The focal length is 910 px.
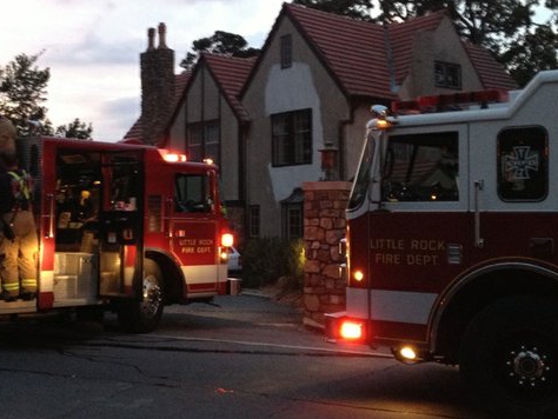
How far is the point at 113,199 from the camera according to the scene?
1170 centimetres

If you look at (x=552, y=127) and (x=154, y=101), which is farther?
(x=154, y=101)

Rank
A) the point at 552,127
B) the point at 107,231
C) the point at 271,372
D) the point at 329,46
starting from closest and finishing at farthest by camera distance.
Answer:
1. the point at 552,127
2. the point at 271,372
3. the point at 107,231
4. the point at 329,46

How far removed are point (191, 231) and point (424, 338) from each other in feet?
19.5

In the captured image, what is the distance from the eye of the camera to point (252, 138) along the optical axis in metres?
28.8

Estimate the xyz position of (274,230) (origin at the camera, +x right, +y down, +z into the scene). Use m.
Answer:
(-0.13, 0.63, 28.04)

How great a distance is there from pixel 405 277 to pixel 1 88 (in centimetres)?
1481

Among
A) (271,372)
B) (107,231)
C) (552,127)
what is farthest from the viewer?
(107,231)

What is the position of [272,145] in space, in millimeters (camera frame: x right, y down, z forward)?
(-201, -1984, 28104)

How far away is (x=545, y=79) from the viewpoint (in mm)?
6668

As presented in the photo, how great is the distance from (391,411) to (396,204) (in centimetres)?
168

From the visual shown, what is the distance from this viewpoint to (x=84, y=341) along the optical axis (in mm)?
11389

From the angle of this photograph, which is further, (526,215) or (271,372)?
(271,372)

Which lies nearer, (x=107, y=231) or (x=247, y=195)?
(x=107, y=231)

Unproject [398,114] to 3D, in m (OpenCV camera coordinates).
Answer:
(0.99, -0.79, 7.59)

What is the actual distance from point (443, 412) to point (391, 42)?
22946 mm

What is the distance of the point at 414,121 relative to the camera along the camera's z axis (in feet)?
24.2

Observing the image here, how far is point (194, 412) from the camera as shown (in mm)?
7298

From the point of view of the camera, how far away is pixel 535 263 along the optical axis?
665 cm

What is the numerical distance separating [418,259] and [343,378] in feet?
6.92

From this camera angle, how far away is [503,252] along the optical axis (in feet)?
22.3

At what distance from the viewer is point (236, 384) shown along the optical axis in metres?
8.50

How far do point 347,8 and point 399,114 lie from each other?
38367 mm
